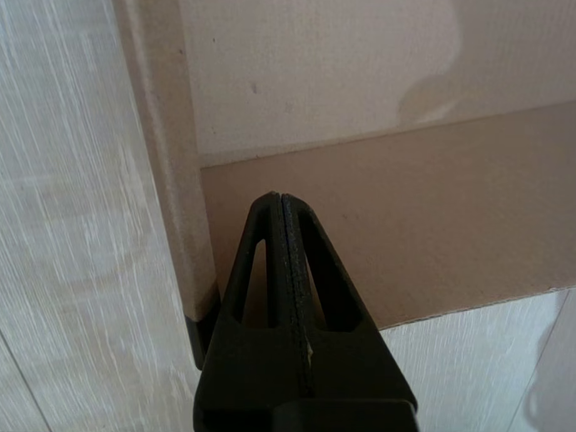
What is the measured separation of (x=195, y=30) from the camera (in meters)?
0.17

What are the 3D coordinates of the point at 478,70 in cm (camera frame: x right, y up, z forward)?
(9.6, 7.4, 22.0)

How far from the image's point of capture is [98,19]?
160 mm

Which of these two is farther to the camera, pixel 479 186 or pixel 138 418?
pixel 138 418

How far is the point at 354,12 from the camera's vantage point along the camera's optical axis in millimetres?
185

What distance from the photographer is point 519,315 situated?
35.7 centimetres

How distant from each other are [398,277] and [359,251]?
17mm

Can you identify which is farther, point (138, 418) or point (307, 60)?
point (138, 418)

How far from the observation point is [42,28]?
0.505ft

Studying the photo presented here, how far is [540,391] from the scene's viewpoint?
42.0 cm

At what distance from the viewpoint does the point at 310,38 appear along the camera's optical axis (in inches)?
7.27

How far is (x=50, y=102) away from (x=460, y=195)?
18.3 cm

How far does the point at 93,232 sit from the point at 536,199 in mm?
208

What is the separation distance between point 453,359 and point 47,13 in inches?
14.34

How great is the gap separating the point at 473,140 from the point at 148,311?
7.94 inches

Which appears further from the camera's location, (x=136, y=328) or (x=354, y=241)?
(x=136, y=328)

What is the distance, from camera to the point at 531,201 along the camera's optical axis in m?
0.18

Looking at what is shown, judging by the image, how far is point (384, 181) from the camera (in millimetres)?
192

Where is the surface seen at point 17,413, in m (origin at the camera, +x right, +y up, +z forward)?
(-0.166, -0.122, 0.230)

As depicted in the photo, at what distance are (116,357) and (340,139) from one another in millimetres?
185

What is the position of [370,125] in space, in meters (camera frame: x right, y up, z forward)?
(0.042, 0.047, 0.217)
